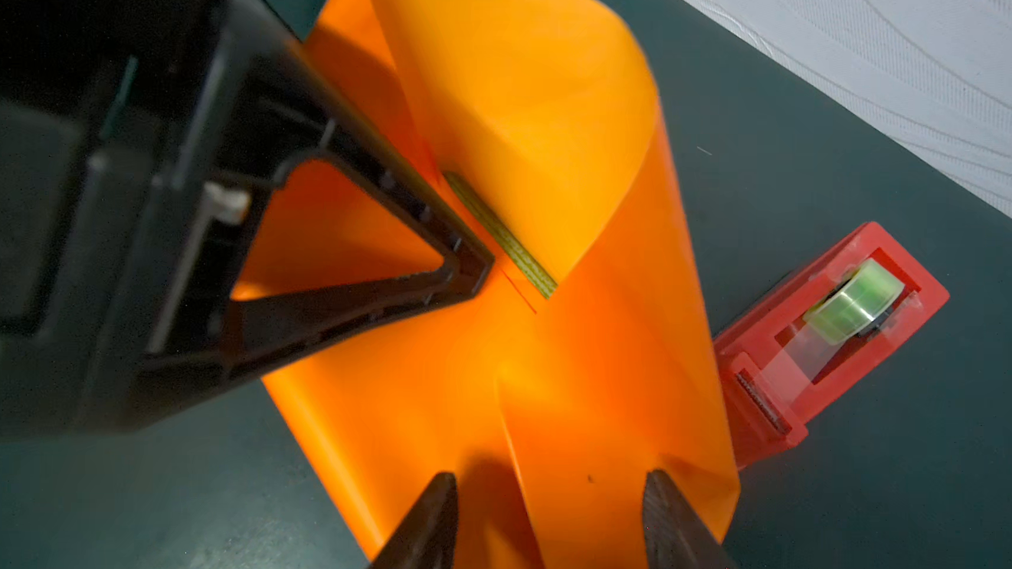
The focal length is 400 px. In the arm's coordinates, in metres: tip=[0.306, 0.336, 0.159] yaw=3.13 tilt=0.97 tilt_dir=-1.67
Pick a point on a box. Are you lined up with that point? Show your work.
Box: at (500, 236)
Where the gripper would land, going straight down: (513, 496)
Offset right in the image ≈ -0.013 m
Offset up in the image ≈ 0.074 m
Image right, in the arm's axes = (cos(yaw), sin(yaw)) = (cos(3.13), sin(3.13)) = (-1.000, 0.012)
Image up, in the arm's axes = (-sin(yaw), cos(yaw)) = (-0.012, -1.000)
Move = offset right · image right + offset up · image up = -0.013 · (-1.000, 0.012) + 0.074 · (-0.012, -1.000) = (0.012, -0.074) m
New position = tip + move = (0.306, 0.336) + (0.012, -0.074) = (0.318, 0.262) m
Distance to move = √(0.012² + (-0.074)²) = 0.075 m
Lined up (within 0.02 m)? 0.075 ≥ 0.02, so no
